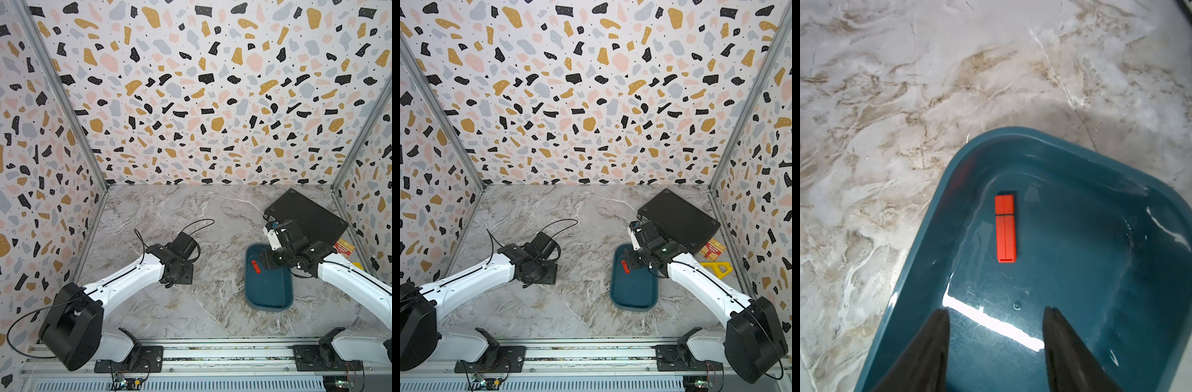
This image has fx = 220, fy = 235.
Measured point to point, the orange-red usb flash drive near column 1006, row 228 and the teal storage box near column 1112, row 271 are 9.4 centimetres apart.
As far as I can tell, the teal storage box near column 1112, row 271 is 18.1 centimetres from the camera.
A string stretched from the spot at column 856, row 243 to the spot at column 889, row 205 would measure 5.2 centimetres.
Of the two, the orange-red usb flash drive near column 1006, row 228 and the spot at column 889, row 205, the one nearest the camera is the orange-red usb flash drive near column 1006, row 228.
In this image, the depth of the spot at column 856, row 243 is roughly 22.8 centimetres.
The z-distance from the camera to the spot at column 820, row 231 is 23.6 centimetres.
The image puts the spot at column 1008, row 92 at a depth of 21.0 centimetres.
The depth of the spot at column 1026, row 102 is 20.6 centimetres.
